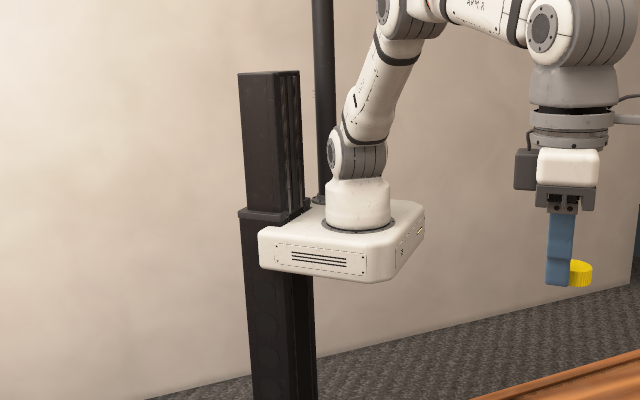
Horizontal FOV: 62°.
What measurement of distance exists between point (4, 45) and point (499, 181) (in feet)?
6.899

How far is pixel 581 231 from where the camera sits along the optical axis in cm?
282.2

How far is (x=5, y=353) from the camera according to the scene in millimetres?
1931

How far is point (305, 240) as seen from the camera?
110.4cm

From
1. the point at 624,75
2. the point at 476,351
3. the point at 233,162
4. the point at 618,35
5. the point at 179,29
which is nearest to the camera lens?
the point at 618,35

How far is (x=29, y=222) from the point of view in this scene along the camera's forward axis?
6.096 feet

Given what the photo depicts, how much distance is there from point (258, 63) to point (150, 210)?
69.0 centimetres

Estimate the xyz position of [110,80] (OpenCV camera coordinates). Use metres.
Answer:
(-0.730, -0.416, 1.845)

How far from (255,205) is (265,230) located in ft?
0.276

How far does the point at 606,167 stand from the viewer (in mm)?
2779

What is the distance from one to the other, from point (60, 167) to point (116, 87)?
341 mm

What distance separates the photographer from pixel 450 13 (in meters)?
0.632

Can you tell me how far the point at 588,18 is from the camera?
0.424m

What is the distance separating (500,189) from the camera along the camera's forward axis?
100.93 inches

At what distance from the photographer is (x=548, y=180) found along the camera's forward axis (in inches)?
17.81

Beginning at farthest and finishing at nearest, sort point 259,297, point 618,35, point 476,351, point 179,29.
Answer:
1. point 476,351
2. point 179,29
3. point 259,297
4. point 618,35

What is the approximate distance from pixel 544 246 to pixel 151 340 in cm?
197.3

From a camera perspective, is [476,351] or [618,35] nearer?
[618,35]

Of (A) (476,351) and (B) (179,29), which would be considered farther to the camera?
(A) (476,351)

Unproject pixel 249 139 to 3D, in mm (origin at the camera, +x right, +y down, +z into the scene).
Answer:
(-156, -134, 1172)

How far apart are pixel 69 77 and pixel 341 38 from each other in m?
1.011

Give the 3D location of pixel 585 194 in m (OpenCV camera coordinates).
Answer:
(0.222, -0.005, 0.444)

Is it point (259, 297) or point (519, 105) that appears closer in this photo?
point (259, 297)
